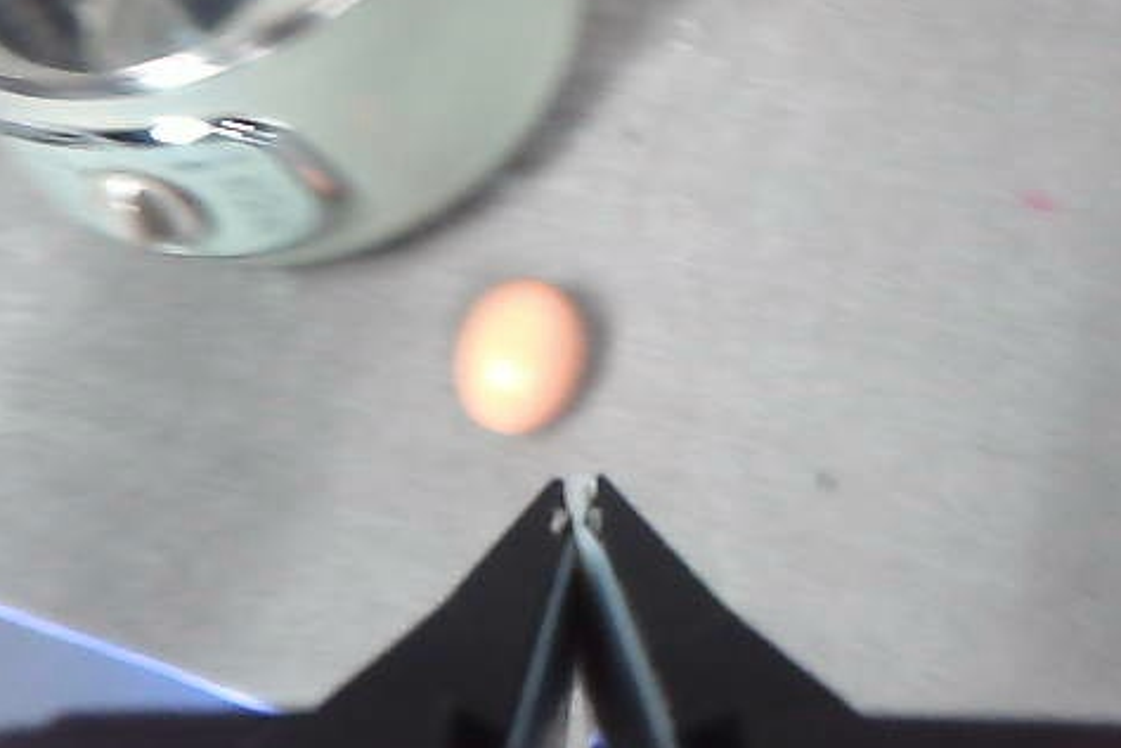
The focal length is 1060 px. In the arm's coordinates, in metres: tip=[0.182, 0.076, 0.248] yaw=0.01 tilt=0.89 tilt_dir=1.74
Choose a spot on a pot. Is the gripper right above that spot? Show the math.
Pot: at (313, 91)
Spot straight below the gripper: (708, 742)
Error right in the image ~ -0.111 m
Error up in the image ~ 0.182 m
Image right, in the arm's axes = (cos(yaw), sin(yaw)) = (cos(0.01), sin(0.01)) = (1.000, 0.010)
Image up, in the arm's axes = (-sin(yaw), cos(yaw)) = (-0.010, 1.000)
Move = error right * image right + error up * image up = -0.111 * (1.000, 0.010) + 0.182 * (-0.010, 1.000) = (-0.113, 0.181) m
Goal = tip + move = (0.182, 0.076) + (-0.113, 0.181) = (0.069, 0.257) m
Distance to move = sqrt((-0.113)**2 + 0.181**2) = 0.213 m
Lined up (within 0.02 m)? 0.213 >= 0.02, so no
